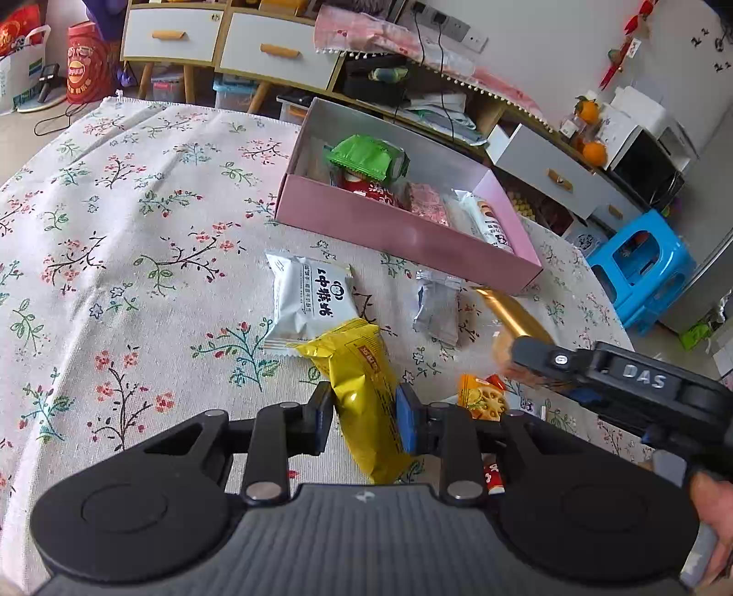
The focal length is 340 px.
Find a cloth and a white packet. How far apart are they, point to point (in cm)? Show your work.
Cloth: pixel (138, 228), depth ≈ 19.0 cm
White packet: pixel (314, 300), depth ≈ 19.2 cm
Offset in the image plane ≈ 13.4 cm
Depth offset = 19.2 - 19.0 = 0.2 cm
Straight-line distance = √(offset in the image plane² + depth offset²) = √(13.4² + 0.2²) = 13.4 cm
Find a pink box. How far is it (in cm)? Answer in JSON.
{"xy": [319, 207], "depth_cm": 23.3}
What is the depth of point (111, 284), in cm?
16.0
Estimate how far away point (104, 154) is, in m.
0.219
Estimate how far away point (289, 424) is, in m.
0.098
